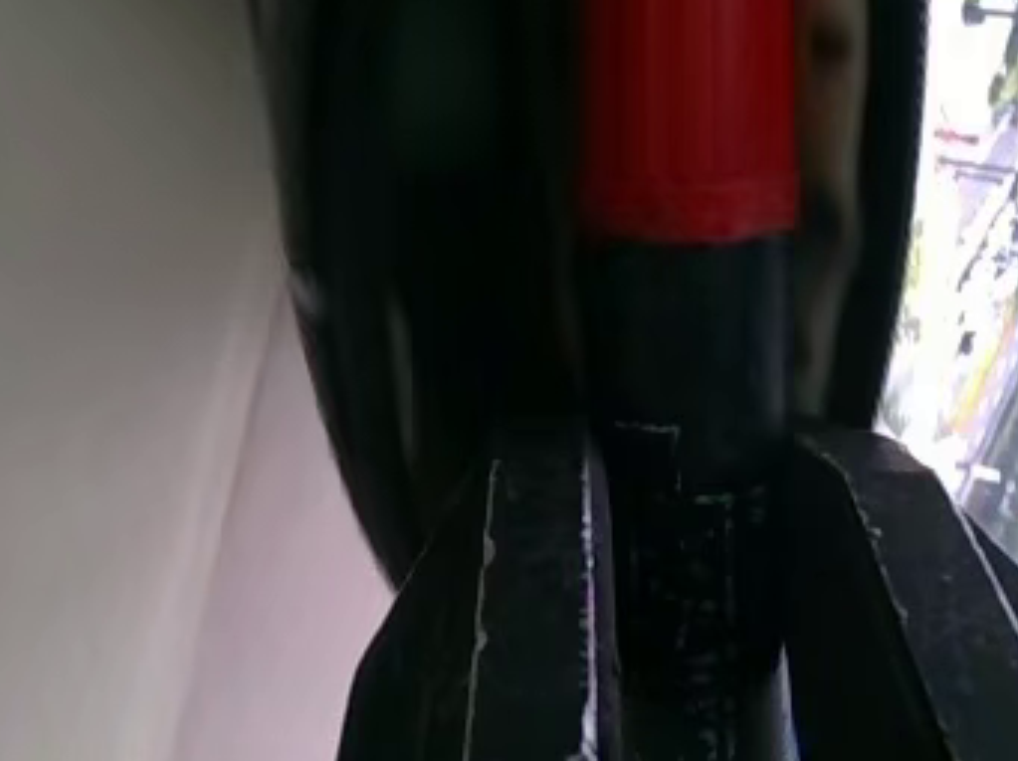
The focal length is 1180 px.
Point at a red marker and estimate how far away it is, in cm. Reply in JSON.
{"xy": [682, 16], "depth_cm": 8.4}
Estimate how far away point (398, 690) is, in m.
0.062
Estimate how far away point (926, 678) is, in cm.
6.3
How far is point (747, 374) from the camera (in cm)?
8.9
